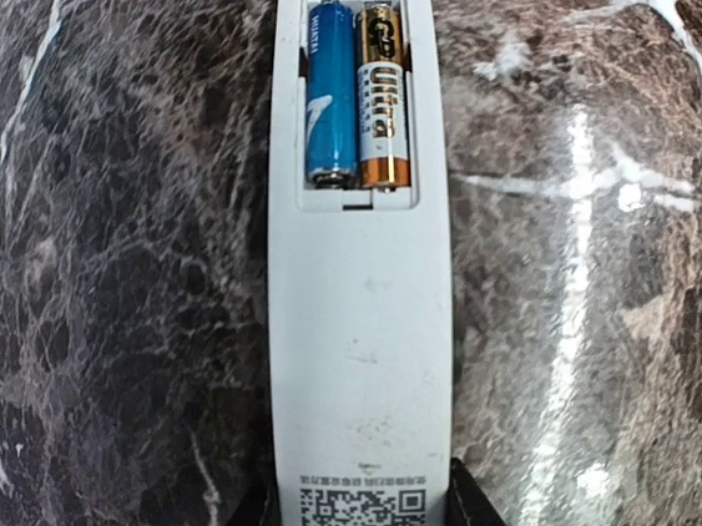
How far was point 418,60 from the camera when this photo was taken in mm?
82

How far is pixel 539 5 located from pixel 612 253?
73mm

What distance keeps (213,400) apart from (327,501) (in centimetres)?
4.3

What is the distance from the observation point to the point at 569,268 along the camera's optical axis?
0.10 meters

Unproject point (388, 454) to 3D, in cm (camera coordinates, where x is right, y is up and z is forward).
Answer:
(0.7, -3.7, 7.7)

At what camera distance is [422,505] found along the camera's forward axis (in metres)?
0.08

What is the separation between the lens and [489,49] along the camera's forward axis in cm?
10.1

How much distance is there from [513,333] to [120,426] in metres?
0.11

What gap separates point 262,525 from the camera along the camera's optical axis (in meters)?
0.07

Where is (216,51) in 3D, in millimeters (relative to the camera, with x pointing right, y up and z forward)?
(-39, 60, 108)

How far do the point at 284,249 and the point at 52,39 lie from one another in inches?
5.17

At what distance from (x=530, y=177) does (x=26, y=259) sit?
15.3 cm

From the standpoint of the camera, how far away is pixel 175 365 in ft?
0.35

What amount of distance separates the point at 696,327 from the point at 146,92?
0.17m

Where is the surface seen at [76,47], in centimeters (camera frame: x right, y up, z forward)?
(-9.6, 7.4, 11.4)

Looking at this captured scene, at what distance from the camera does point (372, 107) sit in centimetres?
8.2

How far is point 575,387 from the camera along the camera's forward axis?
0.10m

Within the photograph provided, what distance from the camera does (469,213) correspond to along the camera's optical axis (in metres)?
0.10
